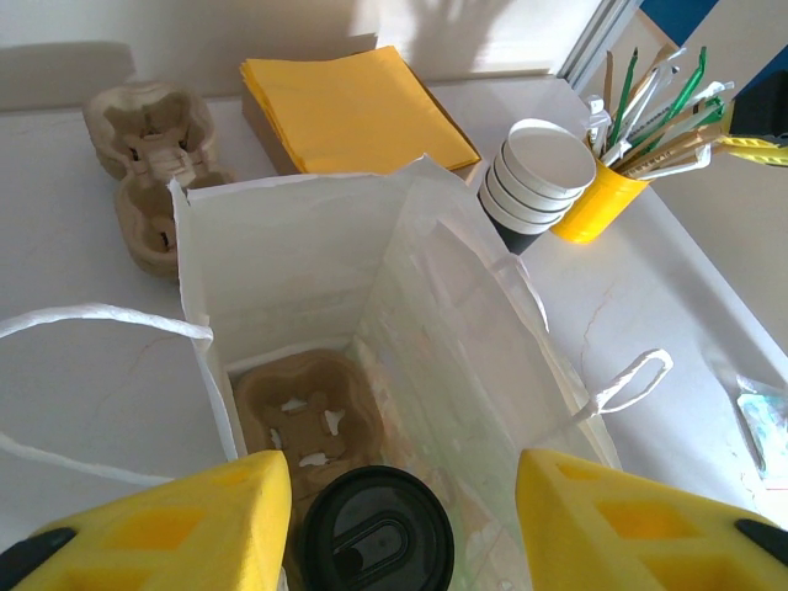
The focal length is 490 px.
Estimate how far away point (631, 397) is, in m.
0.51
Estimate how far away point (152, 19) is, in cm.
49.8
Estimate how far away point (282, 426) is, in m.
0.40
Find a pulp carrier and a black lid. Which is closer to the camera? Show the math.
Pulp carrier: at (302, 406), depth ≈ 41.3 cm
Black lid: at (376, 542), depth ≈ 26.5 cm
Compare the depths: 26.5 < 41.3
Answer: black lid
